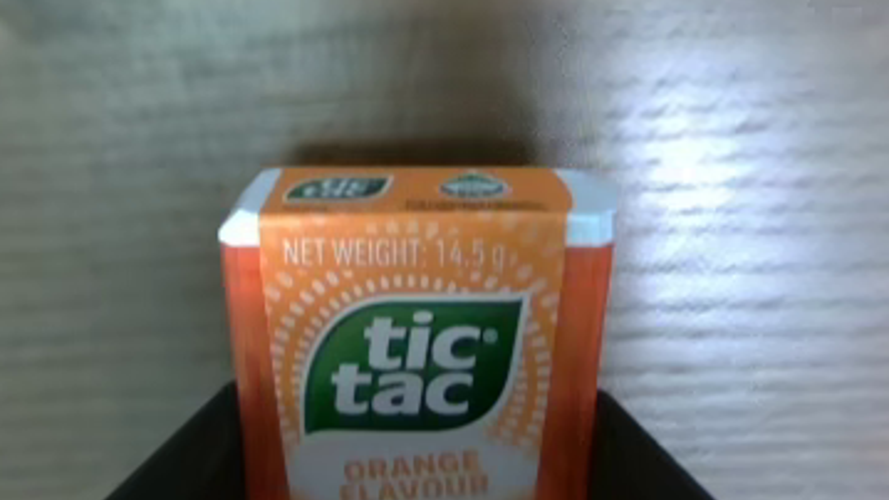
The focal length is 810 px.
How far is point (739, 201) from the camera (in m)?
0.104
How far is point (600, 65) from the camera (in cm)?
10.0
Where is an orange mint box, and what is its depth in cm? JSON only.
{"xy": [414, 275], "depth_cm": 7.5}
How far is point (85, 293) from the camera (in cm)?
10.9
